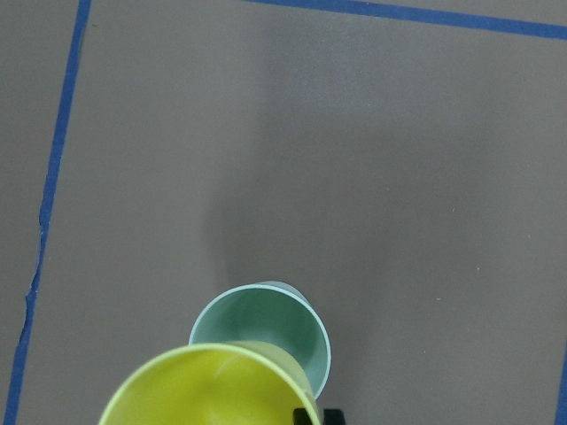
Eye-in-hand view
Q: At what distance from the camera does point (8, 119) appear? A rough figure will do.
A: about 326 mm
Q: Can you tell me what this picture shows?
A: A yellow cup and a pale green cup are close together over a plain grey surface marked with blue lines.
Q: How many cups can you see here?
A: Two cups
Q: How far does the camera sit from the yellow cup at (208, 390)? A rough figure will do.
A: about 204 mm
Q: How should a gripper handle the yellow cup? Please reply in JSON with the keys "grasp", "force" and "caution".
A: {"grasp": "pinch the wall at the rim", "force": "gentle", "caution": "avoid squeezing hard enough to bend the wall or knocking the cup next to it"}
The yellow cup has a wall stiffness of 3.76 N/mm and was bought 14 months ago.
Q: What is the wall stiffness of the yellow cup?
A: The yellow cup's wall stiffness is 3.76 N/mm.
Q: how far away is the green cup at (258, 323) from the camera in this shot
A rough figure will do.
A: about 297 mm
